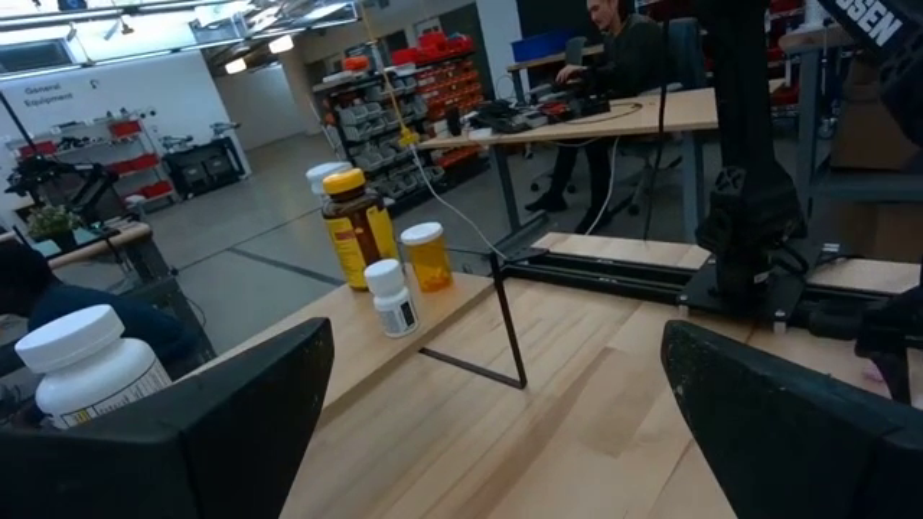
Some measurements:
**Question:** How far forward must the end effector still travel before its fingertips draw level with the white cap near 75,336? (in centimetres)
**Answer:** 15.1

**Question:** Operator question: how far should I jog the arm left/right and up/down to center on the small white bottle near 104,372? (in centimetres) Count right and down as positive.
**Answer:** -23.5, 10.6

**Question:** need to line the fingers up with the white cap near 75,336, which way, left or right?
**Answer:** left

**Question:** how far ahead of the gripper tips is the small white bottle near 104,372 along its axis
(in centimetres)
**Answer:** 14.9

